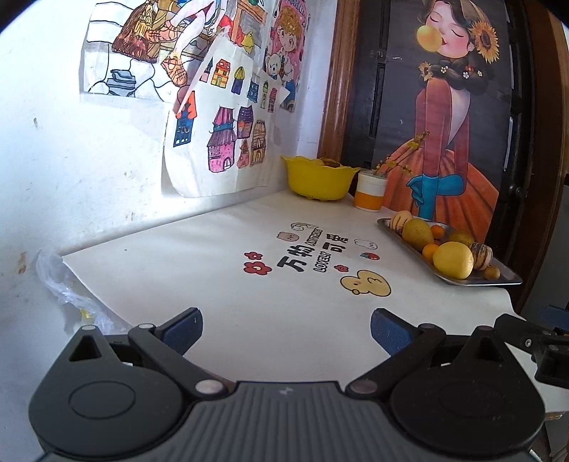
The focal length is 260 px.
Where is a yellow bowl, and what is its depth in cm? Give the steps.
Location: (313, 180)
Edges: (287, 174), (350, 184)
Apparent size = sqrt((350 - 287)**2 + (184 - 174)**2) = 64 px
Real size ~ 16.4 cm
Distance from the camera = focal length * real size / apparent size = 260 * 16.4 / 64 = 66.6 cm
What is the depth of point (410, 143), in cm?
88.0
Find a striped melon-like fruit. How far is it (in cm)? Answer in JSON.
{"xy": [402, 217], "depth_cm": 47.0}
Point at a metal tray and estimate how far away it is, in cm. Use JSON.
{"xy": [508, 278], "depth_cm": 32.2}
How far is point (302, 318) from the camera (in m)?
0.21
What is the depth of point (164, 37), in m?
0.21
